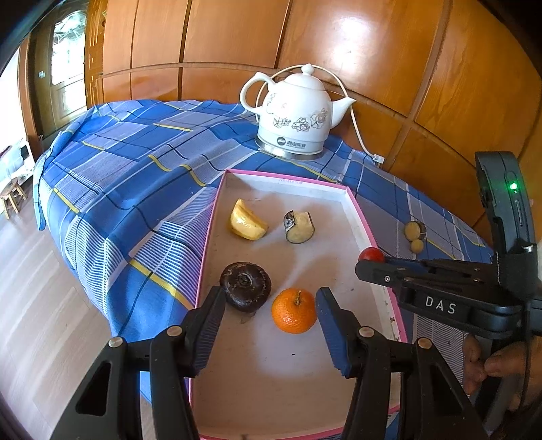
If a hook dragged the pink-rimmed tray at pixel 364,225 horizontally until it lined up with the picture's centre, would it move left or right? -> Left.
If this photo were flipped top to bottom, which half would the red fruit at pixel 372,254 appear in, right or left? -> Right.
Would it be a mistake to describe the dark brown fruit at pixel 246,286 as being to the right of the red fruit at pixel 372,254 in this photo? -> Yes.
